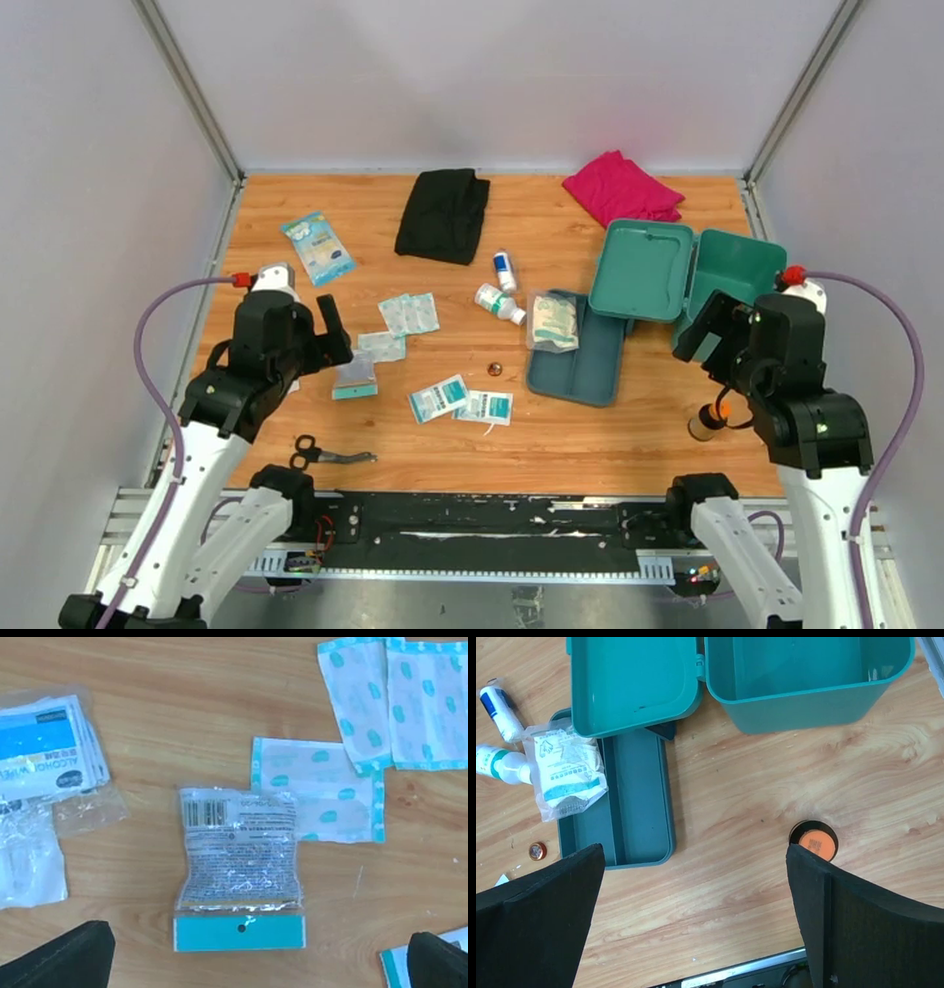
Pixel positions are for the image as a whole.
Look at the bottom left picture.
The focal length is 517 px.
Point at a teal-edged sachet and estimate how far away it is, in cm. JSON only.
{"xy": [239, 868], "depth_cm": 30.4}
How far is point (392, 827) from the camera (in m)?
0.338
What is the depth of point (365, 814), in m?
0.333
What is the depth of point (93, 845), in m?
0.302
